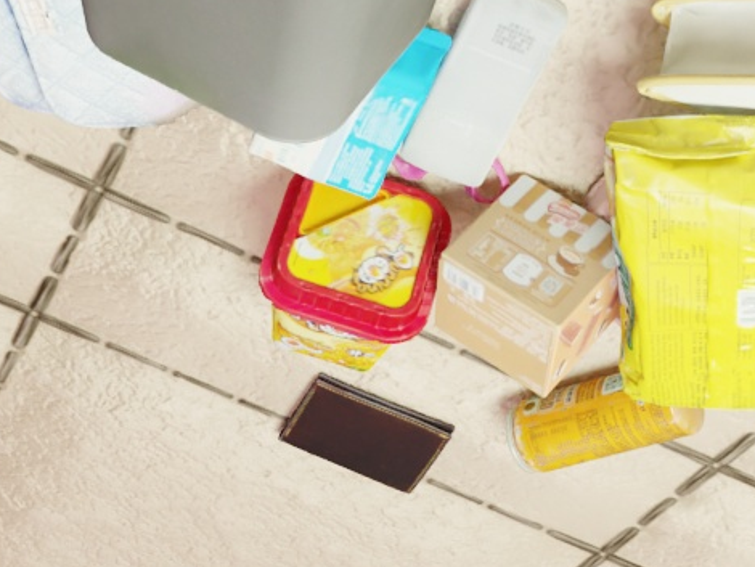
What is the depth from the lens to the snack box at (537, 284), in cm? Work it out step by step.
Edge pixels: (582, 205), (484, 361)
Actual span across the line of sight ~ 12.1 cm
Apparent span = sqrt((582 - 484)**2 + (361 - 205)**2) = 184 px
Focal length ~ 1470 px
Distance = focal length * actual span / apparent span = 1470 * 12.1 / 184 = 96.7 cm
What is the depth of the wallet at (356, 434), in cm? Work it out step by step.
Edge pixels: (296, 404), (434, 461)
Actual span across the line of sight ~ 12.2 cm
Apparent span = sqrt((434 - 296)**2 + (461 - 404)**2) = 149 px
Distance = focal length * actual span / apparent span = 1470 * 12.2 / 149 = 120.4 cm
